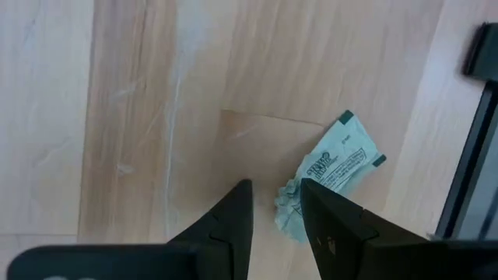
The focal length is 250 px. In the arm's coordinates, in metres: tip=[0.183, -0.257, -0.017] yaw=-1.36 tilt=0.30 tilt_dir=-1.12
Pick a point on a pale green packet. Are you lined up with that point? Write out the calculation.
Pale green packet: pixel (345, 156)
Going straight down, the gripper lands at: (274, 186)
Offset right in the image ~ 0.027 m
Offset up in the image ~ 0.015 m
Image right, in the arm's axes = (cos(yaw), sin(yaw)) = (cos(-1.36), sin(-1.36)) = (0.209, -0.978)
Image up, in the arm's axes = (-sin(yaw), cos(yaw)) = (0.978, 0.209)
Move = offset right * image right + offset up * image up = 0.027 * (0.209, -0.978) + 0.015 * (0.978, 0.209) = (0.020, -0.023) m
Goal = tip + move = (0.183, -0.257) + (0.020, -0.023) = (0.203, -0.280) m
Distance to move = sqrt(0.020**2 + (-0.023)**2) = 0.030 m
Lined up (within 0.02 m)? 0.030 >= 0.02, so no
